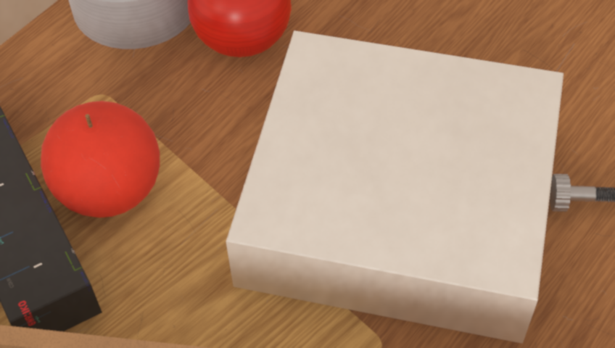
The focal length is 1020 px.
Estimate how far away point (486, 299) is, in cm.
57.0
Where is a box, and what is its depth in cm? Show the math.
Location: (401, 185)
Edge pixels: (254, 152), (548, 209)
Size in the image = sqrt((548 - 254)**2 + (209 - 152)**2) = 299 px
True size ~ 17.7 cm
Depth = focal length * true size / size in the image = 1020 * 17.7 / 299 = 60.4 cm
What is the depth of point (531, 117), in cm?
63.1
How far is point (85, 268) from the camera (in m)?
0.64
